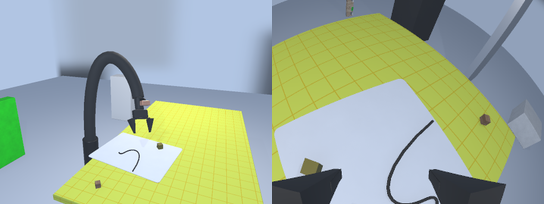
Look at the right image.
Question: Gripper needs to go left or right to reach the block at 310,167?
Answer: left

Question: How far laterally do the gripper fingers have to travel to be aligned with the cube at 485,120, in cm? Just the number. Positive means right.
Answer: 25.9

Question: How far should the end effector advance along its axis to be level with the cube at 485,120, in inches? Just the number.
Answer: 7.3

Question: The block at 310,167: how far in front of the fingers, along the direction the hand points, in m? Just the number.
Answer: 0.066

